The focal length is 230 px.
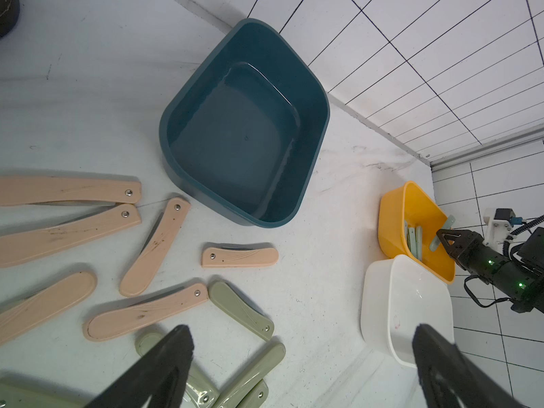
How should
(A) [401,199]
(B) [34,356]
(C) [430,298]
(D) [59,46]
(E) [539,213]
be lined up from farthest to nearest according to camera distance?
(E) [539,213] → (C) [430,298] → (A) [401,199] → (D) [59,46] → (B) [34,356]

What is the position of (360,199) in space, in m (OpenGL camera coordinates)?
(0.185, 0.008, -0.454)

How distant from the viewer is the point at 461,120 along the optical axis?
0.536m

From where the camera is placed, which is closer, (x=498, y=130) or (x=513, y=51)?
(x=513, y=51)

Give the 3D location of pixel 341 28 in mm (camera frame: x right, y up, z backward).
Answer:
(116, 268, -364)

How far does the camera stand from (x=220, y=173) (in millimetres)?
299

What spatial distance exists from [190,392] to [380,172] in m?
0.502

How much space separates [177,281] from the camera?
0.254 m

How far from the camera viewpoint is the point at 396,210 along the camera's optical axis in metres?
0.431

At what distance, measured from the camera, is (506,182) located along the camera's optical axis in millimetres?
582

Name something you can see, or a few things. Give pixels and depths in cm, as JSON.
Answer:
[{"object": "olive knives", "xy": [240, 310], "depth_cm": 27.3}]

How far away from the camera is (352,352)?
36.4 centimetres

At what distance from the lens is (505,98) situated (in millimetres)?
457

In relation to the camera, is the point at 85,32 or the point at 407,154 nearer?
the point at 85,32

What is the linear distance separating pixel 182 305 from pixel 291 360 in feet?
0.540

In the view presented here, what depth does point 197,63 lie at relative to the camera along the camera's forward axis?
1.036 ft

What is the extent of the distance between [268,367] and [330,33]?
0.471 metres

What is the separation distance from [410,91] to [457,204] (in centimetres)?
42.7
